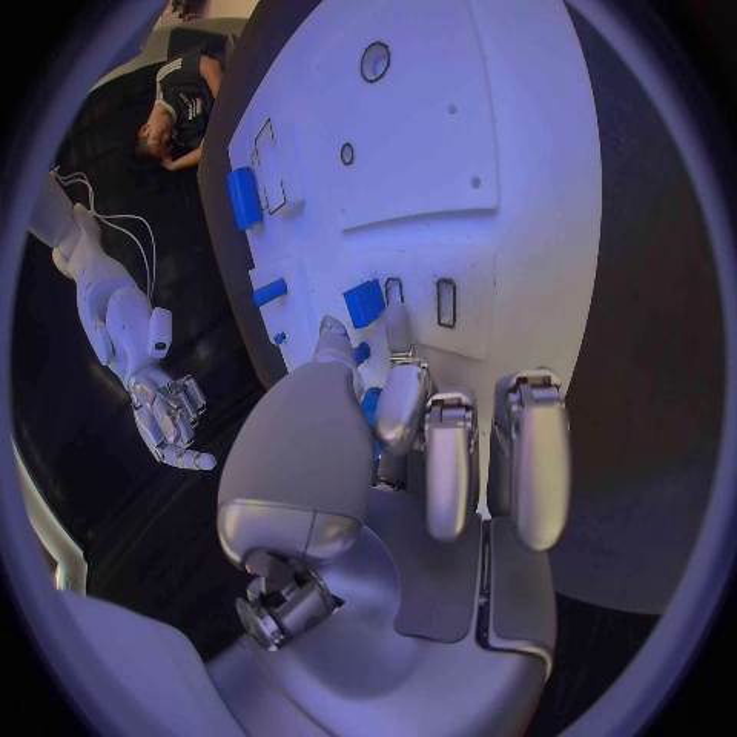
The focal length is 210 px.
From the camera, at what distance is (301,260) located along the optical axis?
0.197 meters

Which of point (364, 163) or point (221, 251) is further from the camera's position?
point (221, 251)

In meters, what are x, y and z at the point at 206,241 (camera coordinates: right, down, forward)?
(-0.747, -0.461, 0.701)

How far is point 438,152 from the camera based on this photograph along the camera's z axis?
7.9 centimetres

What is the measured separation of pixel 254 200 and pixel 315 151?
0.372 ft

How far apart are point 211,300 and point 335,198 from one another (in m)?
1.094

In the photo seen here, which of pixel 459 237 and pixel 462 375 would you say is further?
pixel 462 375

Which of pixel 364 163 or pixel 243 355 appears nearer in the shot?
pixel 364 163

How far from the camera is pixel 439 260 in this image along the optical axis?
0.106 m

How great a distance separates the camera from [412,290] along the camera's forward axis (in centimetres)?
12.6

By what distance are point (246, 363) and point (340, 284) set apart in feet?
3.803

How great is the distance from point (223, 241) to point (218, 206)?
0.066 m

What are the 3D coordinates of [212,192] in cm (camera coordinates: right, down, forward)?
(-33.7, -29.9, 30.3)

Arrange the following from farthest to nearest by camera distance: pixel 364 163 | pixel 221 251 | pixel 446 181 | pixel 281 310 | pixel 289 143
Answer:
pixel 221 251 > pixel 281 310 > pixel 289 143 > pixel 364 163 > pixel 446 181

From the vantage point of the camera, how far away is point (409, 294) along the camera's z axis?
0.424 feet

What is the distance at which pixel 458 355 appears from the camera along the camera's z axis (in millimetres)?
132

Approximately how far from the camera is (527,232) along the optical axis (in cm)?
7.5

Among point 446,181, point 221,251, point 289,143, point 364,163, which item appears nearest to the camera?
point 446,181

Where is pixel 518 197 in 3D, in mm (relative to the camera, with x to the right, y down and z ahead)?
(69, -65, 71)

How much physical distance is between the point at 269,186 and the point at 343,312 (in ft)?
0.404

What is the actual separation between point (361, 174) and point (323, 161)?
41 millimetres

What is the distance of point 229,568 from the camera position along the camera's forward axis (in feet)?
1.427

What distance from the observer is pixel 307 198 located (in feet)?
0.505
